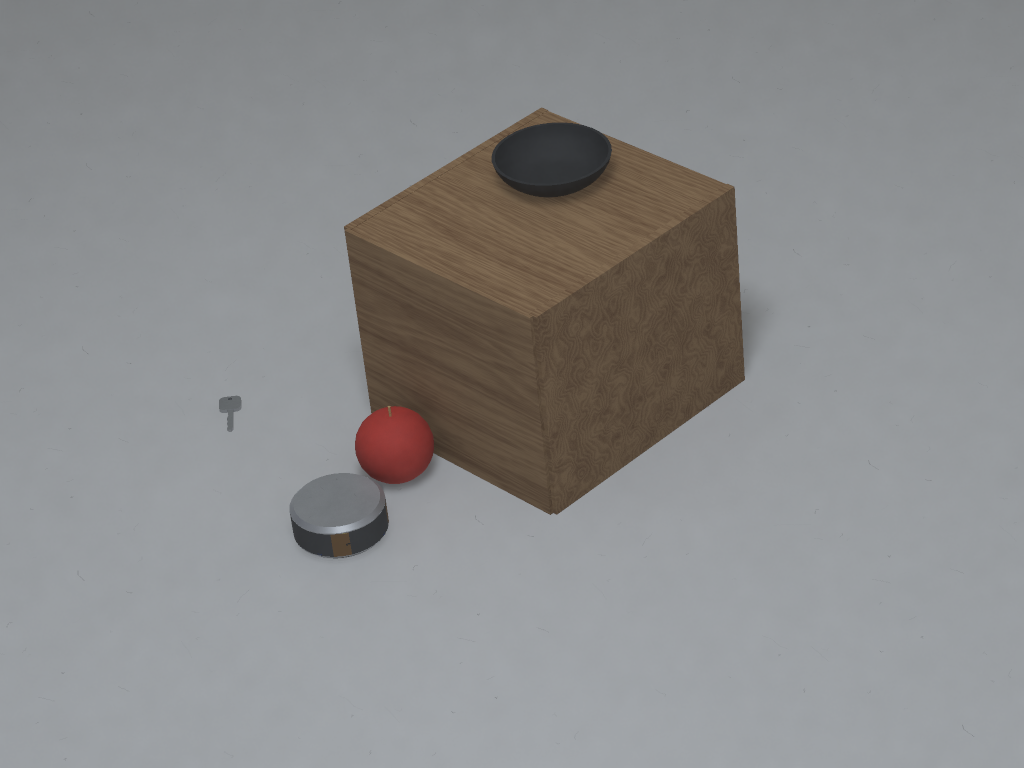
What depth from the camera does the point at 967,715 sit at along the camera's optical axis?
2.29 m

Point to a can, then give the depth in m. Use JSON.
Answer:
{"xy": [339, 515], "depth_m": 2.513}

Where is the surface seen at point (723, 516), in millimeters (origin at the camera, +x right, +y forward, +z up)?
(185, 2519, -116)

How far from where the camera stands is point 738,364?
8.742 feet

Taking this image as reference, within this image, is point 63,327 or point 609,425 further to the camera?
point 63,327

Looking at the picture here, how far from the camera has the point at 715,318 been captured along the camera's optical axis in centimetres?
261.1

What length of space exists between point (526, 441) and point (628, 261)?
0.18 metres

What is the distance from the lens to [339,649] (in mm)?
2421

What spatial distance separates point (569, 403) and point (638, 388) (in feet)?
0.30

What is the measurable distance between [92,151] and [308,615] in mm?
858

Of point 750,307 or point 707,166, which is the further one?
point 707,166

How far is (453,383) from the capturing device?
2553 millimetres

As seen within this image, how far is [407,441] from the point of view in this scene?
2560 mm

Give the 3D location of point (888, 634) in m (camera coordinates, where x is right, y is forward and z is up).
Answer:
(0.310, 2.373, -0.206)

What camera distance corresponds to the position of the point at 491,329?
8.102 feet

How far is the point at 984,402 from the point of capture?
2620mm

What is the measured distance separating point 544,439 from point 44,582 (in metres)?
0.46

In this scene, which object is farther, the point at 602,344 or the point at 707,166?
the point at 707,166
